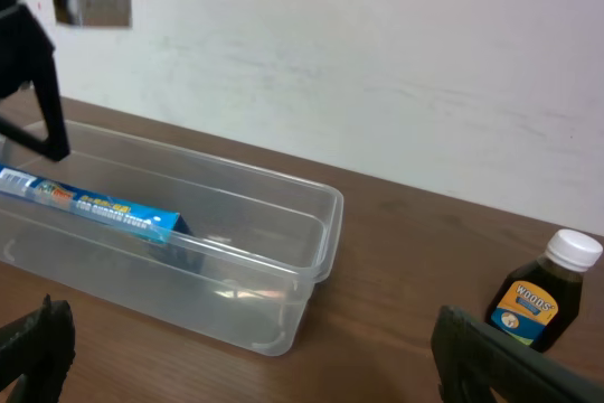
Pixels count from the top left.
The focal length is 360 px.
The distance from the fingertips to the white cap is 29.5 cm.
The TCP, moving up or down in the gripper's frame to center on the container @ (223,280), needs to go 7.7 cm down.
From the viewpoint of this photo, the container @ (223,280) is 24.0 cm away.
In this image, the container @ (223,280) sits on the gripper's left.
